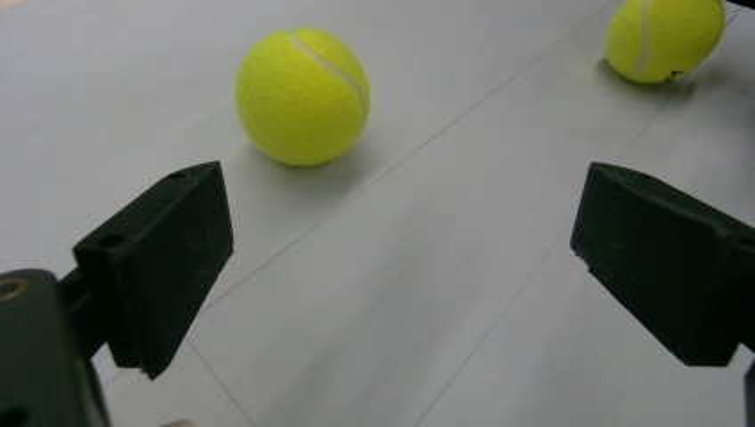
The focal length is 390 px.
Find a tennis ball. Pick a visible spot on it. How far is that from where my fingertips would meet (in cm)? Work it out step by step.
Where the fingertips would meet: pixel (394, 196), depth ≈ 10.8 cm
Tennis ball: pixel (303, 88), depth ≈ 16.7 cm
Forward = object depth - fingertip depth = 16.7 - 10.8 = 5.9 cm
Right of the fingertips ≈ -3.7 cm
Down from the fingertips ≈ -5.0 cm
Distance = √(forward² + right² + down²) = √(5.9² + (-3.7)² + (-5.0)²) = 8.6 cm
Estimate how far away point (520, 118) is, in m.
0.257
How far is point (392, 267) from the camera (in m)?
0.181
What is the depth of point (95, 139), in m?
0.210
